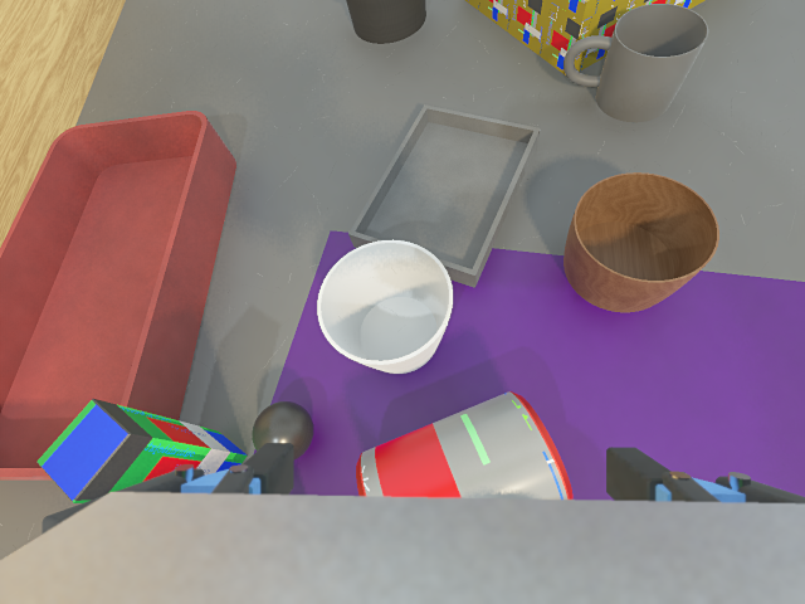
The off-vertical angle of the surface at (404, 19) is 2 degrees.
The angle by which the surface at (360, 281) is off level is 79 degrees.
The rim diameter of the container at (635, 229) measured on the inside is 89mm.
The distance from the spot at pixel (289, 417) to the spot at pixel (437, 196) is 234mm.
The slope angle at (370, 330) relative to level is 0 degrees.
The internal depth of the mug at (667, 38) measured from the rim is 59mm.
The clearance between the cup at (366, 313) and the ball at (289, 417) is 53mm.
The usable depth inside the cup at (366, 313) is 63mm.
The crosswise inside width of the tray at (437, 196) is 110mm.
